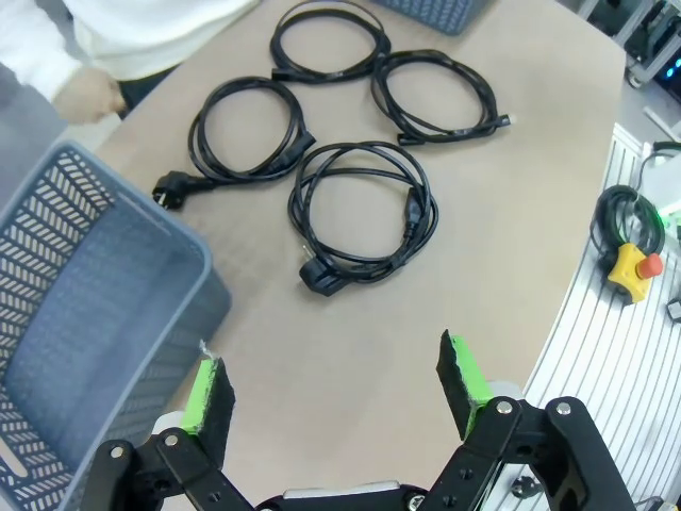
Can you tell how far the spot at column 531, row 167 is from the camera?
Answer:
It's 18.0 in away.
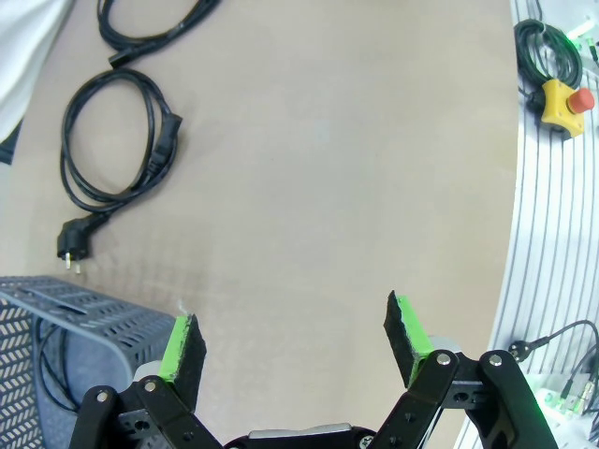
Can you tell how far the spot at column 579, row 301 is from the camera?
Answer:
It's 17.3 in away.
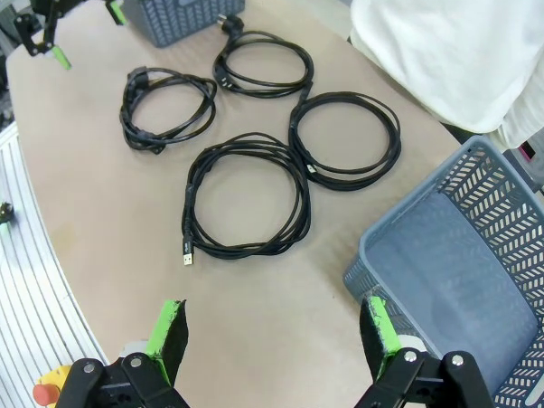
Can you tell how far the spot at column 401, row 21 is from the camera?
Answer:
It's 17.1 in away.
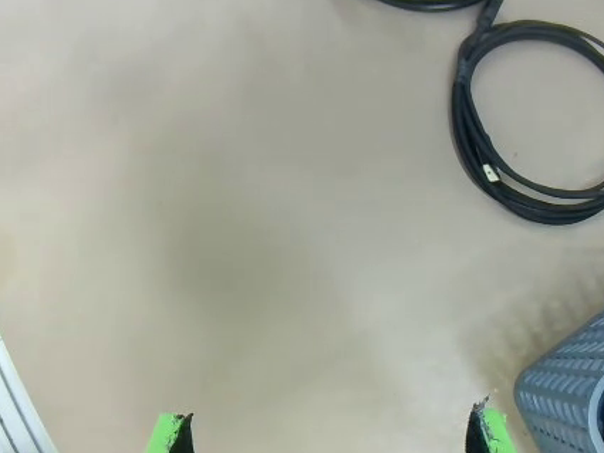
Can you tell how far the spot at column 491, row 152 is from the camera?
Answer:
It's 13.1 in away.
